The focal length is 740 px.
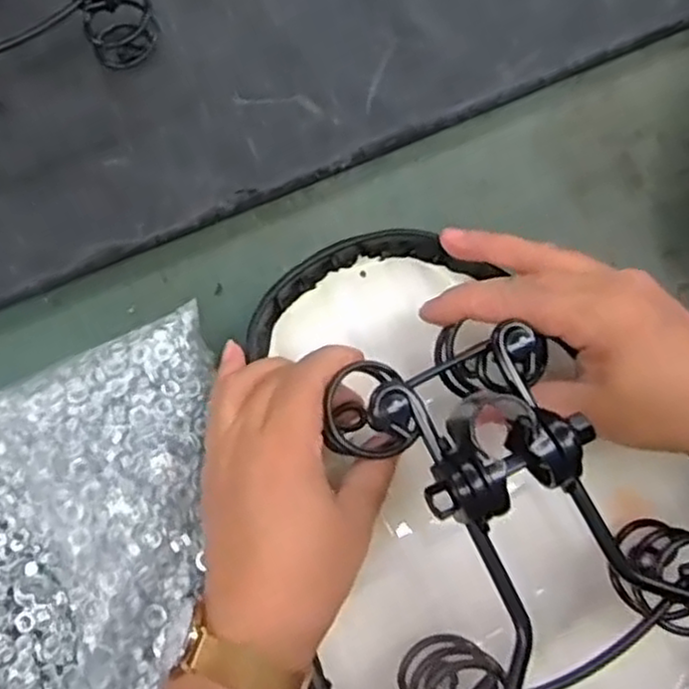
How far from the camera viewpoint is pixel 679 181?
48.9 cm

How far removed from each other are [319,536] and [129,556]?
0.398ft

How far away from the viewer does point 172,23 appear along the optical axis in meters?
0.47

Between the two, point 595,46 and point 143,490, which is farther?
point 595,46

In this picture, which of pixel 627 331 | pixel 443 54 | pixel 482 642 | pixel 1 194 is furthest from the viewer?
pixel 443 54

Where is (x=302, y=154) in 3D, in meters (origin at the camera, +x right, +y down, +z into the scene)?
(-0.026, -0.119, 0.460)

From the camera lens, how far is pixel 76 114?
0.46 metres

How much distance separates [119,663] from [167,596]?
3.8 centimetres

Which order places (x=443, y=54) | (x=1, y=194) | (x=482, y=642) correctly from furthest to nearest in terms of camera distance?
(x=443, y=54) > (x=1, y=194) > (x=482, y=642)

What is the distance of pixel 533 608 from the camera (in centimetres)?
37.6

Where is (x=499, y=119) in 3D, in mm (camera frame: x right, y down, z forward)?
(102, -149, 493)

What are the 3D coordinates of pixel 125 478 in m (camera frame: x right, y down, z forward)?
(-0.114, 0.070, 0.384)

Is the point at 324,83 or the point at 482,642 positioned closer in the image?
the point at 482,642

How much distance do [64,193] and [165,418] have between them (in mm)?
160

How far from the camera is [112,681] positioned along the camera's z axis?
0.37 meters

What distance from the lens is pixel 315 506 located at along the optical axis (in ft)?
1.02

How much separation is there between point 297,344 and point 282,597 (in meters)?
0.14

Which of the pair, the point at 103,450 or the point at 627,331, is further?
the point at 103,450

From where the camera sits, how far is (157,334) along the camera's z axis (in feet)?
1.37

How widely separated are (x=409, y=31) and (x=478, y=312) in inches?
9.55

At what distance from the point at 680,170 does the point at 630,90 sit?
0.06 meters

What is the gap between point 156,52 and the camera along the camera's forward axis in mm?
466

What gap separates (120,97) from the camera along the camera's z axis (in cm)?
45.9
